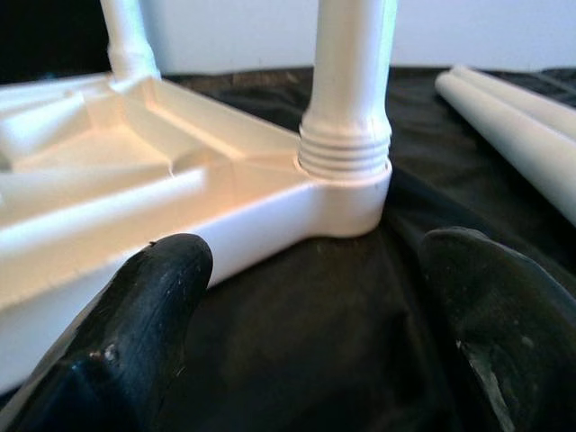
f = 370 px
- Which is farther from the spot the photo was taken from, the spot at pixel column 311, row 228 or the white table leg at column 351, row 63?
- The spot at pixel column 311, row 228.
- What depth would a depth sensor at the camera report for the spot at pixel column 555, row 324?
- Approximately 6.1 centimetres.
- i need the depth for the spot at pixel column 373, row 147
- Approximately 18.6 centimetres.
